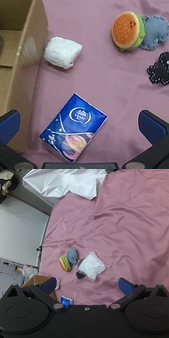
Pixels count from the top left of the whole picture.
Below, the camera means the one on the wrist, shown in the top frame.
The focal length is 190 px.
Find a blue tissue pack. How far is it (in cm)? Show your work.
Pixel: (74, 127)
Opposite edges: (57, 114), (90, 141)
Size in pixels = sqrt((90 - 57)**2 + (141 - 114)**2) = 43 px
Physical size ~ 4.9 cm
Depth = focal length * physical size / size in pixels = 190 * 4.9 / 43 = 21.7 cm
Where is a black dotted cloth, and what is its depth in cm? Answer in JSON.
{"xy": [158, 69], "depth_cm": 24.6}
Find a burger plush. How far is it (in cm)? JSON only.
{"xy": [127, 34], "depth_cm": 25.5}
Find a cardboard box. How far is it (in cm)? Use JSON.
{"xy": [30, 54], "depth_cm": 20.5}
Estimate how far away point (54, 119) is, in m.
0.21
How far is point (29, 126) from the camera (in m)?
0.23
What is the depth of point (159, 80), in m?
0.24
